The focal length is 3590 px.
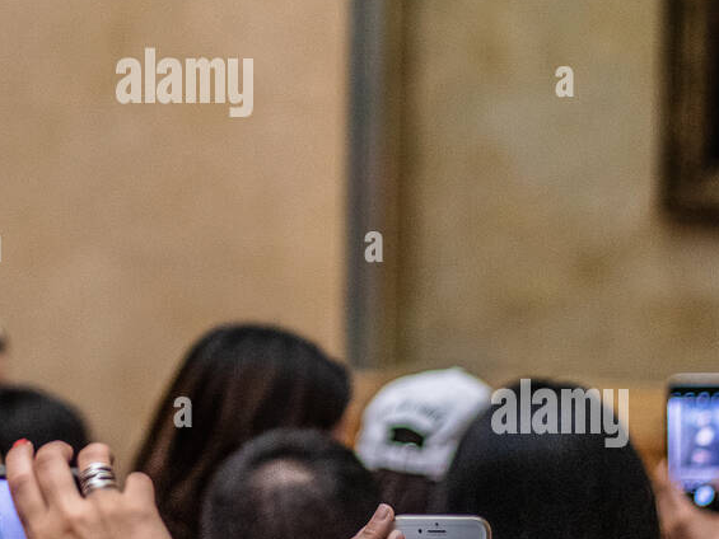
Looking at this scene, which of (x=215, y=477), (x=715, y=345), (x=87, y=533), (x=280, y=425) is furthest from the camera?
(x=715, y=345)

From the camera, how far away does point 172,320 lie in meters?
14.4

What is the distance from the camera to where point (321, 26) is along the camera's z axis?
14.1 m

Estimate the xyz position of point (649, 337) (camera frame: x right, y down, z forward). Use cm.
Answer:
(112, 26, 1401)

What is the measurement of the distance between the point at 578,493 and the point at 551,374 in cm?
879

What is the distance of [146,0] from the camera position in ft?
47.6

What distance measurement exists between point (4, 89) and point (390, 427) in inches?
279

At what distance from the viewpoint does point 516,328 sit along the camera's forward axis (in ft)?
46.6

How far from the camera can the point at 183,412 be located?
710 cm

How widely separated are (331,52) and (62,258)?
58.6 inches

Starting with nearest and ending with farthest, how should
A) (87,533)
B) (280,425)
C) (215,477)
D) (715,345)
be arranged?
(87,533) < (215,477) < (280,425) < (715,345)

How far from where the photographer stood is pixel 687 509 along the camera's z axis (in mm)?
6146

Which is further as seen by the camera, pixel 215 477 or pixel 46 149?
pixel 46 149

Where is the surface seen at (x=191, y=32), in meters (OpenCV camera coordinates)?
(-0.68, -0.95, 14.44)

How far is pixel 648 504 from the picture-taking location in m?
5.44

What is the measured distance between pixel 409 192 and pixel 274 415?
24.1 feet

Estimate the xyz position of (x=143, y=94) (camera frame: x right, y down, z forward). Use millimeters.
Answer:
(-876, -709, 14545)

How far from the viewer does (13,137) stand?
48.5ft

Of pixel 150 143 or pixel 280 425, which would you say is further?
pixel 150 143

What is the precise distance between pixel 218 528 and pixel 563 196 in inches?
340

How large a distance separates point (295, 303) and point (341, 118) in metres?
0.75

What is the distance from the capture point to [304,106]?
14219mm

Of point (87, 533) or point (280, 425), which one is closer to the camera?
point (87, 533)
